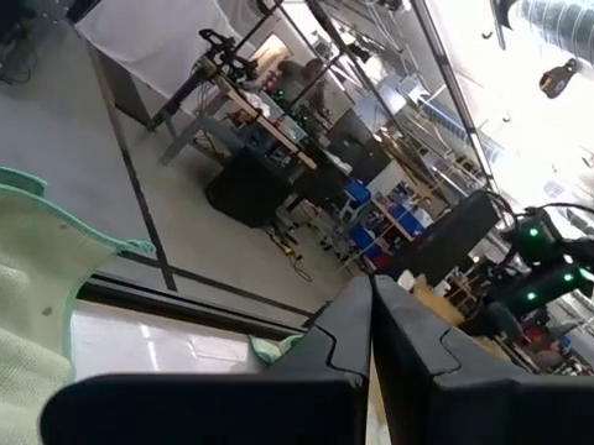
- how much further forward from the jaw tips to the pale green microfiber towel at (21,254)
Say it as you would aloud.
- Sixteen centimetres.
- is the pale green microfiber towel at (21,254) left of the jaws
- Yep.
